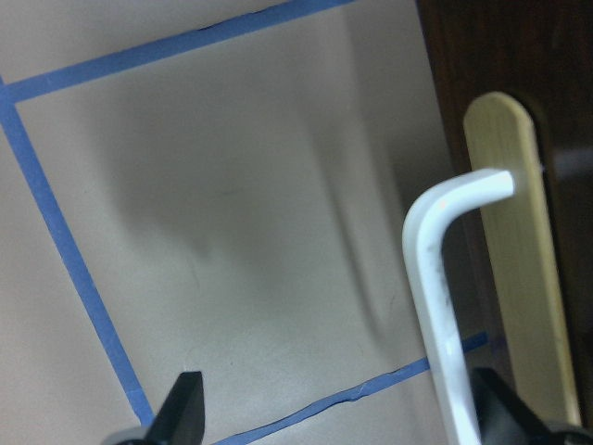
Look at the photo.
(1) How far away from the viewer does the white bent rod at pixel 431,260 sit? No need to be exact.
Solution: Around 15 centimeters
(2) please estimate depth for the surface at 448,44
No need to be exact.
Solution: Around 16 centimeters
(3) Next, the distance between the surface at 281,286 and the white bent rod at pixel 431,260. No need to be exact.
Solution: Around 13 centimeters
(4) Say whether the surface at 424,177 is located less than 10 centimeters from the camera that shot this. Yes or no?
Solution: No
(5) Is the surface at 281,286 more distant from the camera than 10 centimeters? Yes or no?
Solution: Yes
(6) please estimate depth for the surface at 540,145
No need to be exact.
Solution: Around 14 centimeters
